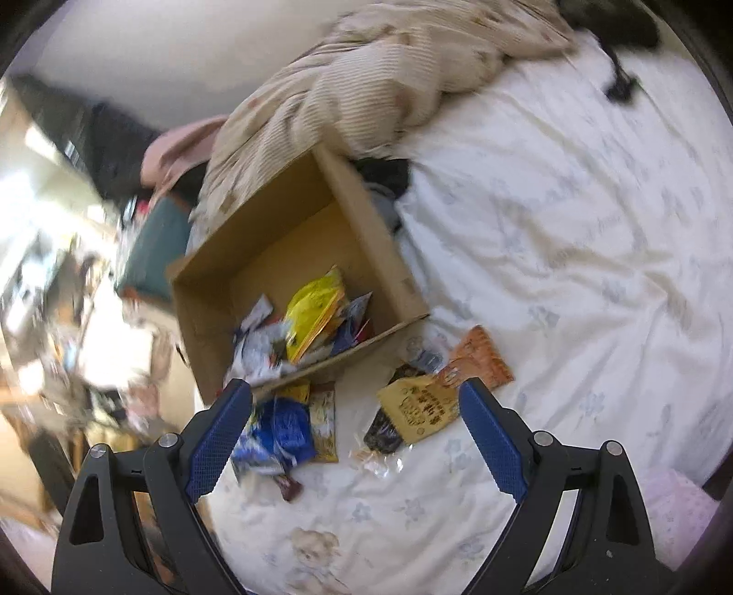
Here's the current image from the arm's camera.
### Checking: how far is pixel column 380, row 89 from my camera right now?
about 31.8 centimeters

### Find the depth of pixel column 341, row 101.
about 36.8 centimeters

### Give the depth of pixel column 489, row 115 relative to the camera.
about 30.6 centimeters

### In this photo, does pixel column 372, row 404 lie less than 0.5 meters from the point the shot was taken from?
yes

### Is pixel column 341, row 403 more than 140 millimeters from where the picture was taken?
yes

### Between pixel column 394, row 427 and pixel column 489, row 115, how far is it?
about 42.3 centimeters

